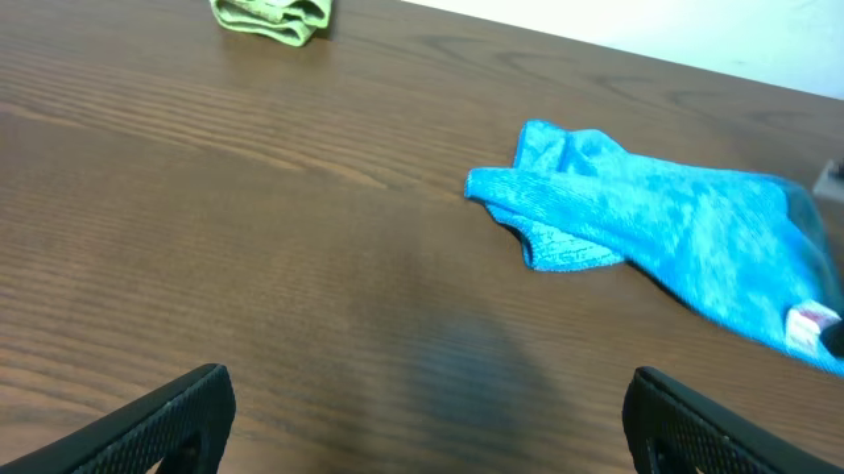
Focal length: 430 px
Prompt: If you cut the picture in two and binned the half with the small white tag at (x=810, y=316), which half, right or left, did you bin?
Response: right

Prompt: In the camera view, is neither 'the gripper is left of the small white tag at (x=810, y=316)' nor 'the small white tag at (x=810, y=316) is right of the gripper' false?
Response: yes

